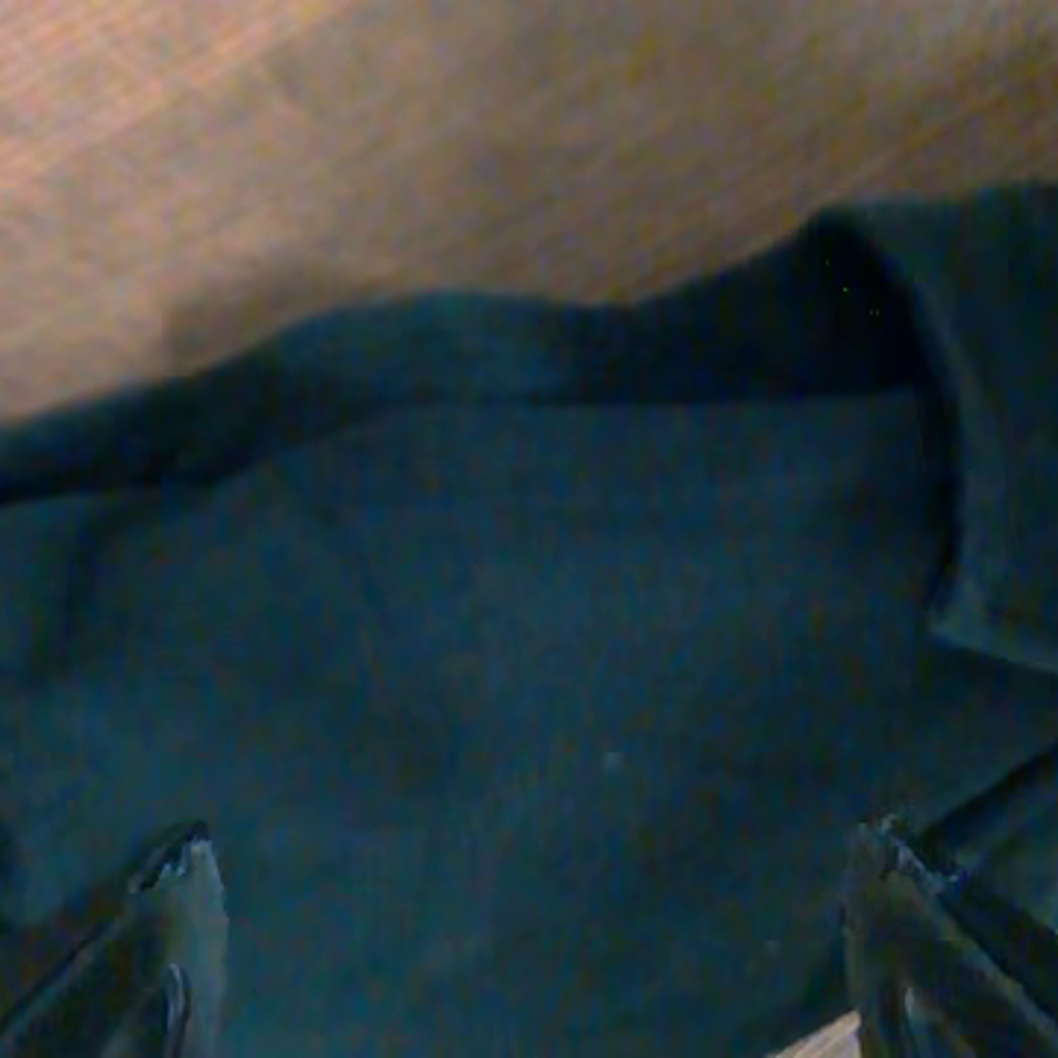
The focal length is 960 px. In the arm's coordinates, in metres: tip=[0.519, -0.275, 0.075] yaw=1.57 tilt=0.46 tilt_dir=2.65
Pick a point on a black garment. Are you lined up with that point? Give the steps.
Black garment: pixel (515, 598)
Going straight down, the gripper lands at: (439, 709)
Error right in the picture ≈ 0.013 m
Error up in the picture ≈ 0.019 m
Picture right, in the arm's axes = (cos(yaw), sin(yaw)) = (cos(1.57), sin(1.57)) = (0.001, 1.000)
Picture up, in the arm's axes = (-sin(yaw), cos(yaw)) = (-1.000, 0.001)
Move = error right × picture right + error up × picture up = 0.013 × (0.001, 1.000) + 0.019 × (-1.000, 0.001) = (-0.019, 0.013) m
Target = tip + move = (0.519, -0.275) + (-0.019, 0.013) = (0.500, -0.262) m
Length of the move = √((-0.019)² + 0.013²) = 0.023 m
Lined up (within 0.02 m)? 0.023 ≥ 0.02, so no
